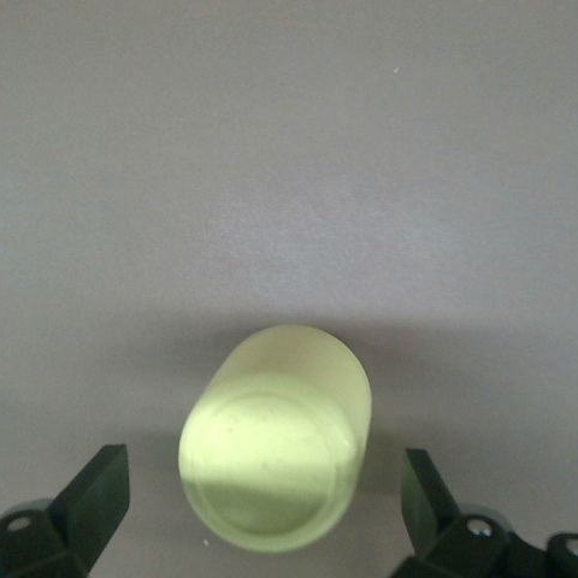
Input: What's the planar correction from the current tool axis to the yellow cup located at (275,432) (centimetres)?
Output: Right 0.3 centimeters / up 2.0 centimeters.
